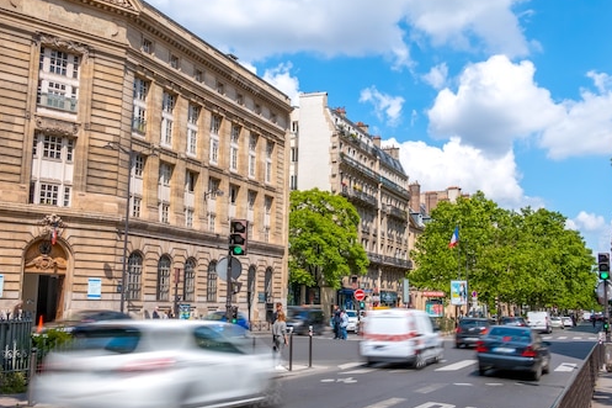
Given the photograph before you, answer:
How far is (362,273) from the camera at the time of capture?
216 ft

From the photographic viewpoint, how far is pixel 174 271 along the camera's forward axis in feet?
139

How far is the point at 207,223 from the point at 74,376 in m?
37.2

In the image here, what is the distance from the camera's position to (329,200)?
2404 inches

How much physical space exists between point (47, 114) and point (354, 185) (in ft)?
145

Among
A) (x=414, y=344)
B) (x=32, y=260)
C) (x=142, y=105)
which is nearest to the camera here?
(x=414, y=344)

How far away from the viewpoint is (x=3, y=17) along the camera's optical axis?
1329 inches

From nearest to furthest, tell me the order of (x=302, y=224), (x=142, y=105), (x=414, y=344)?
1. (x=414, y=344)
2. (x=142, y=105)
3. (x=302, y=224)

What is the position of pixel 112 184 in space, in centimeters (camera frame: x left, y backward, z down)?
(1120, -3763, -114)

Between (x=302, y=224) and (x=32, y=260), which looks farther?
(x=302, y=224)

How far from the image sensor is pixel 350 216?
6243 cm

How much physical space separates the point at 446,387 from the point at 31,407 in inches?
374

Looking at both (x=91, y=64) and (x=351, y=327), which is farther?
(x=351, y=327)

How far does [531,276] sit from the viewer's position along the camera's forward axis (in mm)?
69564

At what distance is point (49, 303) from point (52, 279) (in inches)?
54.4

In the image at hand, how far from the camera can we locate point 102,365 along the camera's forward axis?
30.4ft

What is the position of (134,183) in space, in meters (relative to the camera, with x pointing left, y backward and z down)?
(10.58, -40.16, -1.29)

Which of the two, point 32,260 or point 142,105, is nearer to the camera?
point 32,260

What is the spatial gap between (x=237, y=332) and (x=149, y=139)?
3134 centimetres

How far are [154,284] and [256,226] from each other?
13628 millimetres

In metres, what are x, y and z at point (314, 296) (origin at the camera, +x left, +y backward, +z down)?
(-0.90, -68.46, 9.69)

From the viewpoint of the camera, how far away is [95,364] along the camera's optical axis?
9.34 meters

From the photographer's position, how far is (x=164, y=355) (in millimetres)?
9449
